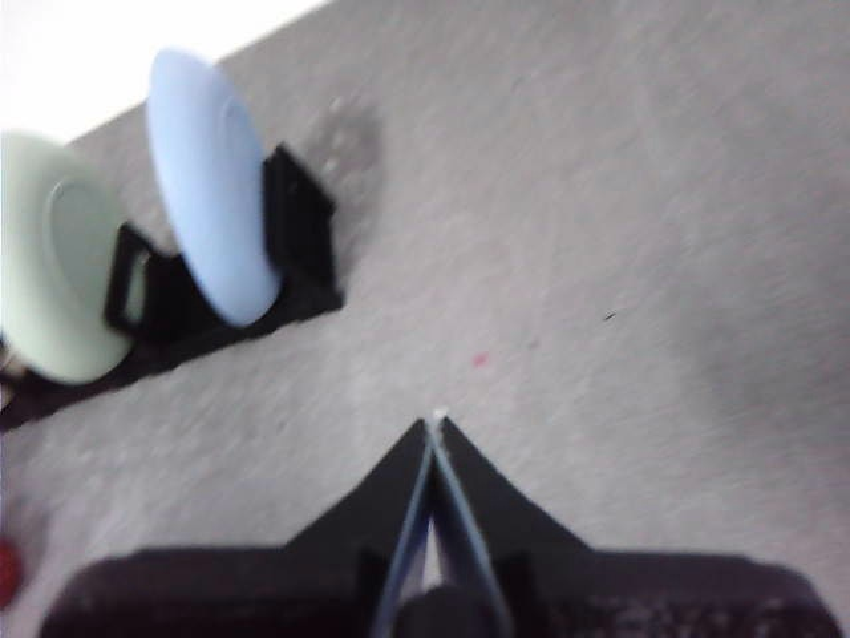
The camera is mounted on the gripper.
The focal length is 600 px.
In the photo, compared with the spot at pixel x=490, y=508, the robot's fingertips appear higher.
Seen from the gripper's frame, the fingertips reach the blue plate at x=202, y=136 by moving 5.4 inches to the left, 1.7 inches up and 10.0 inches forward.
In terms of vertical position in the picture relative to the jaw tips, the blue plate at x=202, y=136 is further up.
